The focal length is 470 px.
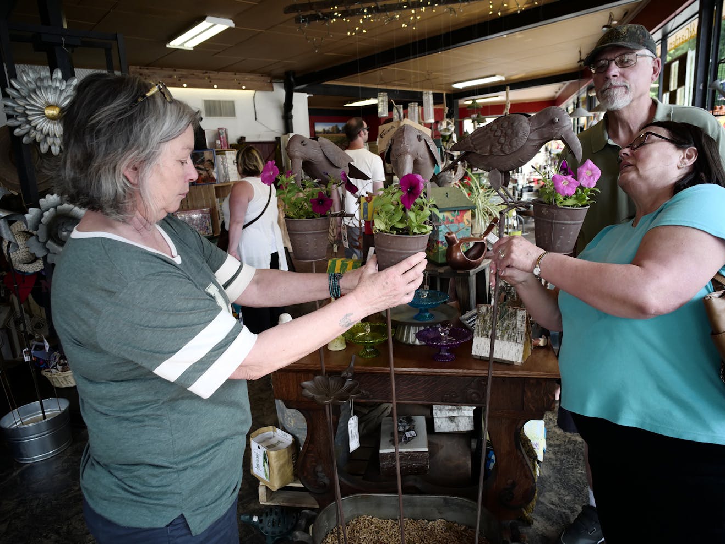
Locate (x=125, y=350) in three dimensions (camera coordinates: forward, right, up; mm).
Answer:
(954, -473, -157)

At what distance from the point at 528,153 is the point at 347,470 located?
165 centimetres

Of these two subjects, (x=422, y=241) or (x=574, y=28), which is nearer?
(x=422, y=241)

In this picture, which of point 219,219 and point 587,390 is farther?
point 219,219

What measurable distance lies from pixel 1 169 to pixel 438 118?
533 inches

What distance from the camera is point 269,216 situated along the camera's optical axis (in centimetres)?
354

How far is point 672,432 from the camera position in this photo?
110 cm

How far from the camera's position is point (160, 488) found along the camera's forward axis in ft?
3.58

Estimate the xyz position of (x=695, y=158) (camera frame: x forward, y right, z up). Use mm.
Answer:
(1123, 806, 274)

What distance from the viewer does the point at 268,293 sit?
1558 millimetres

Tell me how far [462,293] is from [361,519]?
109 centimetres

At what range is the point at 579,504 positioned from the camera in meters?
2.35

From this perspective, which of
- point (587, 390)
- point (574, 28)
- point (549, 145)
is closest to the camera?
point (587, 390)

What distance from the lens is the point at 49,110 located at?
257cm

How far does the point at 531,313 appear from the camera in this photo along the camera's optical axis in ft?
4.97

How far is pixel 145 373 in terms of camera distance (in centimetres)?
104

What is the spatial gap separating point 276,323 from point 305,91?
635 cm

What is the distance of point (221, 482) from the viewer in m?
1.18

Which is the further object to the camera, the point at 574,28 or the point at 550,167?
the point at 574,28

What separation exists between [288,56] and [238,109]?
155 centimetres

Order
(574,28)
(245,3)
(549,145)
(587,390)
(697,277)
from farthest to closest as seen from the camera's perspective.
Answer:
(549,145) > (574,28) > (245,3) > (587,390) > (697,277)

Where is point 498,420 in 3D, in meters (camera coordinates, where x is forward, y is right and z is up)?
(1.84, 0.53, -0.58)

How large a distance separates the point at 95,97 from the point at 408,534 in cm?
185
